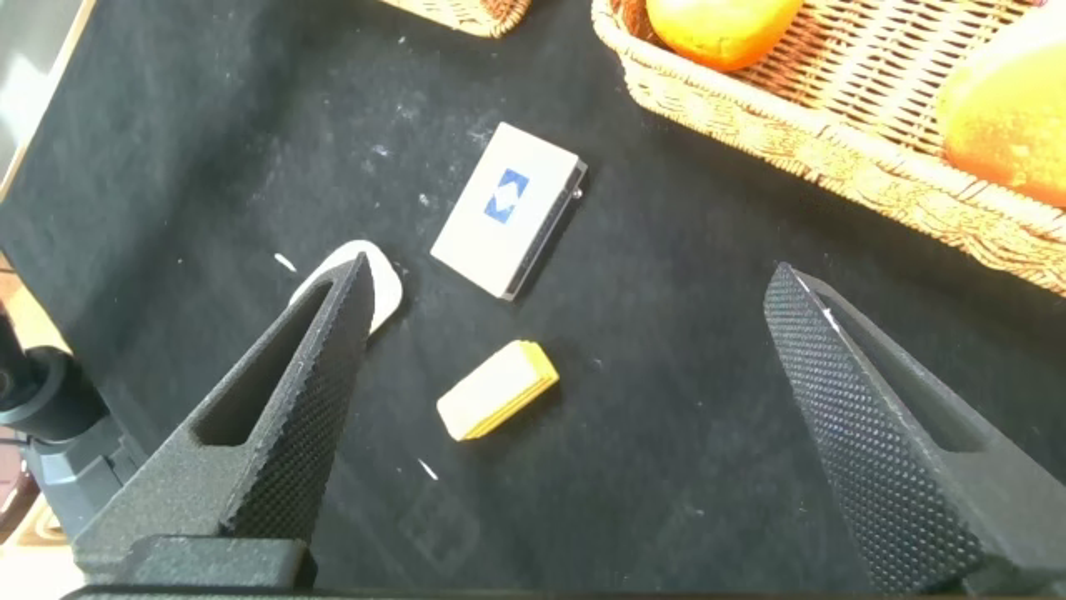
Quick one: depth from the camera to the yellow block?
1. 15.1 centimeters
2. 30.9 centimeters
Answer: 2. 30.9 centimeters
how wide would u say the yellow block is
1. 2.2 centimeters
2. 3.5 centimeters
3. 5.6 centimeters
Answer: 2. 3.5 centimeters
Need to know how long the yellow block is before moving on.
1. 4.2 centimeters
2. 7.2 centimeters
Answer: 2. 7.2 centimeters
